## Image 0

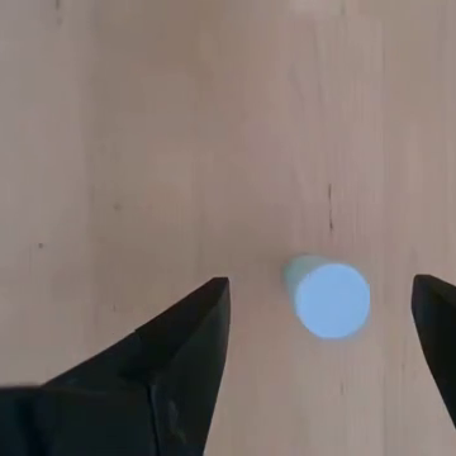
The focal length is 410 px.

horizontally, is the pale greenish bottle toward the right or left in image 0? Right.
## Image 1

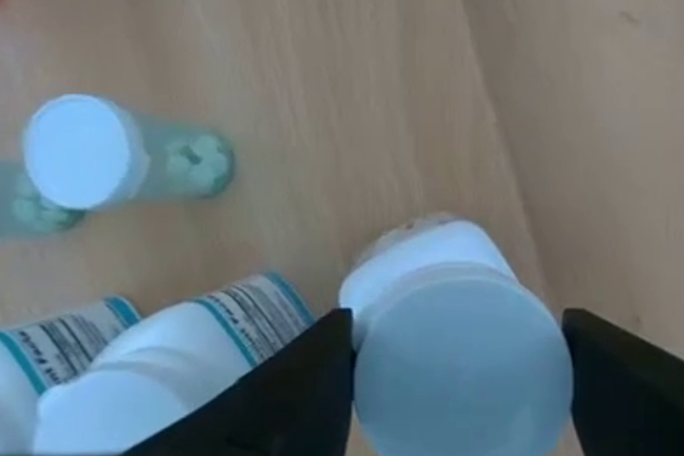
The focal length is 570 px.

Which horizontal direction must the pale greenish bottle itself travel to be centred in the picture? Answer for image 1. Right.
